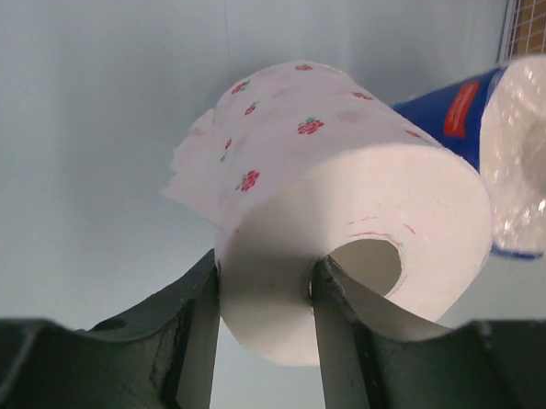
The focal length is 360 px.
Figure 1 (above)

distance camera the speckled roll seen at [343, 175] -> about 11.4 cm
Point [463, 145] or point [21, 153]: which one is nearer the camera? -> point [463, 145]
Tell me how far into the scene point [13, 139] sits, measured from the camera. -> about 20.2 cm
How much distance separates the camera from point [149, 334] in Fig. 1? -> about 6.4 cm
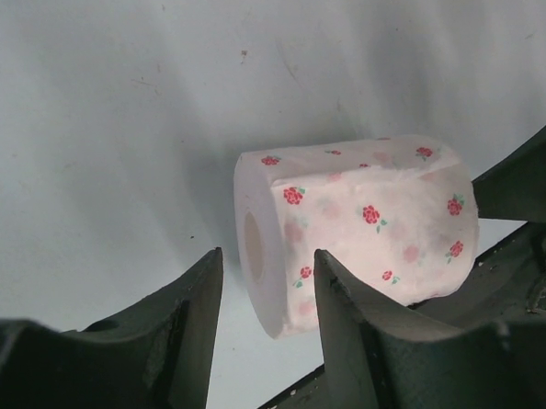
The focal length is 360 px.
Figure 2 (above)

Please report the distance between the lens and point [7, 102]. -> about 20.9 cm
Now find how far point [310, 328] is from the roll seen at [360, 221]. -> about 6.0 cm
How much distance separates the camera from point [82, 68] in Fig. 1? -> about 21.1 cm
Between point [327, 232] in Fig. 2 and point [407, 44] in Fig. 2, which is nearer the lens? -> point [327, 232] in Fig. 2
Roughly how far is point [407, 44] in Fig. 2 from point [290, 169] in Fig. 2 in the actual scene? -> about 18.2 cm
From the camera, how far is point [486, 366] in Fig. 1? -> about 3.5 cm
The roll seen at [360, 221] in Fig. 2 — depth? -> about 17.6 cm
